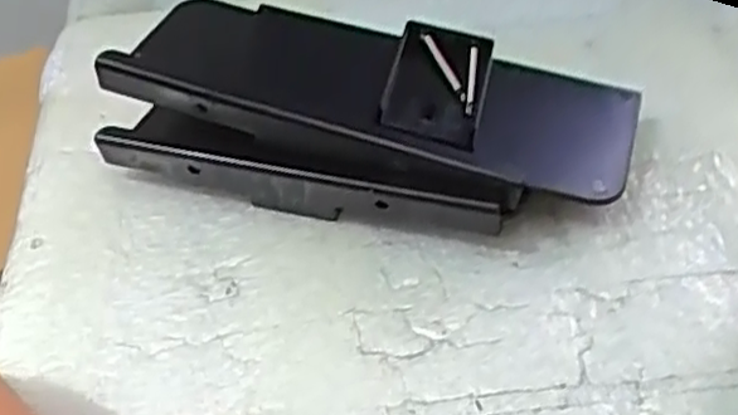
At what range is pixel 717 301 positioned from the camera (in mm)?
306

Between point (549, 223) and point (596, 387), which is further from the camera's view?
point (549, 223)

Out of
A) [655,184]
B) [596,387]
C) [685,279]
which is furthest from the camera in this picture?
[655,184]

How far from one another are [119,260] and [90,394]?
6.2 cm

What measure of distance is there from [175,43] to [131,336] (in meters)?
0.151

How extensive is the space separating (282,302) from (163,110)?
3.57 inches

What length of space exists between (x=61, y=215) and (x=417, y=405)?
0.576 ft

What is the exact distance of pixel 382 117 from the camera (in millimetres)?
333

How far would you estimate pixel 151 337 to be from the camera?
307 mm

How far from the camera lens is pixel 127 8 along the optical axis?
0.475 meters

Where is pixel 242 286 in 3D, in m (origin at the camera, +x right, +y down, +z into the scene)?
(-0.048, 0.030, 0.326)

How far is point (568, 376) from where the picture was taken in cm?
28.8

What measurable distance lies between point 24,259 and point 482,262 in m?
0.182

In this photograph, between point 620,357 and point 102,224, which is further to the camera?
point 102,224

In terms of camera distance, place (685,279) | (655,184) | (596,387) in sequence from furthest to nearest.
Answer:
(655,184)
(685,279)
(596,387)

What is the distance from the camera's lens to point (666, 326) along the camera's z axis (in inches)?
11.83

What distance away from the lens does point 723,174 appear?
0.352 metres

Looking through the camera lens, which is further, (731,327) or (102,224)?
(102,224)

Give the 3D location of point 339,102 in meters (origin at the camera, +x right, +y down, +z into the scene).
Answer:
(-0.014, -0.048, 0.397)

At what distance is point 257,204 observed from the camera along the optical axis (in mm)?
354

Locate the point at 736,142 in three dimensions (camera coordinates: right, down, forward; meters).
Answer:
(0.152, -0.027, 0.364)

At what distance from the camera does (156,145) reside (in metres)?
0.347
